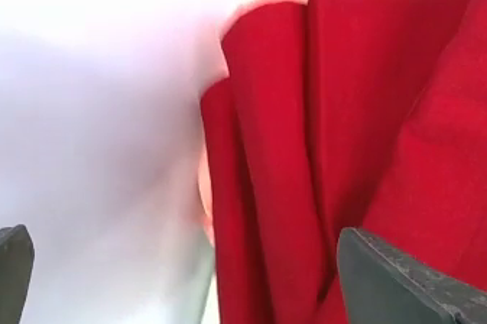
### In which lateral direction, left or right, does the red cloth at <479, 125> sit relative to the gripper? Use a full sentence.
To line up with the red cloth at <479, 125>, the gripper must shift right.

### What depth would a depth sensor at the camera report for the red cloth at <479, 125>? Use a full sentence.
Looking through the camera, the red cloth at <479, 125> is about 20.5 centimetres away.

